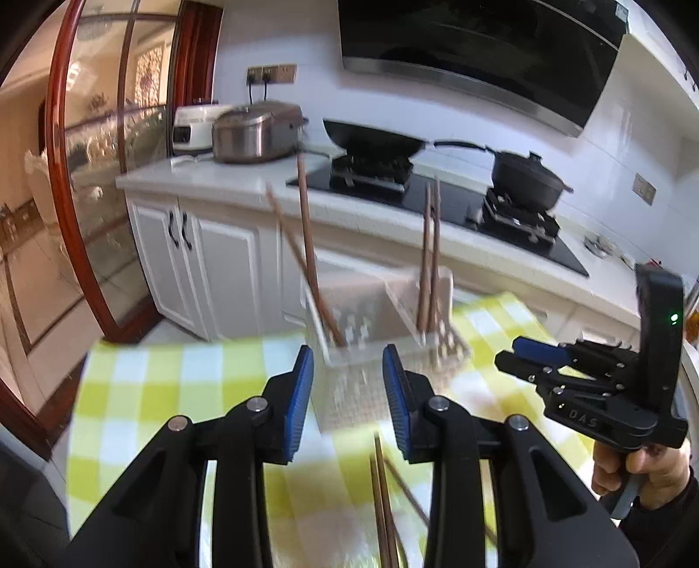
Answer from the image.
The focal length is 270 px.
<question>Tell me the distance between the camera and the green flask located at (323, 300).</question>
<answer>The camera can't see the green flask from here.</answer>
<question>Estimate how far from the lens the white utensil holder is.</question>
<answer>About 0.265 m from the camera.</answer>
